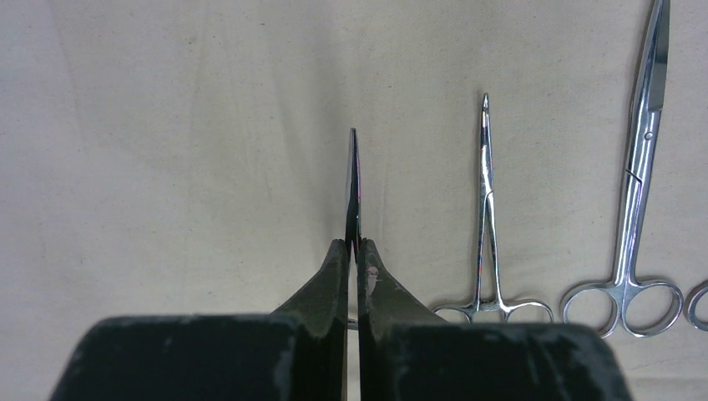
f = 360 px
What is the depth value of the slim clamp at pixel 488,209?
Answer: The camera is 15.9cm from the slim clamp at pixel 488,209.
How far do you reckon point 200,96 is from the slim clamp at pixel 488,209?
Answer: About 13.3cm.
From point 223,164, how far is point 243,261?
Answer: It's about 4.7cm.
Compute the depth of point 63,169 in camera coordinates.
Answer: It's about 16.3cm away.
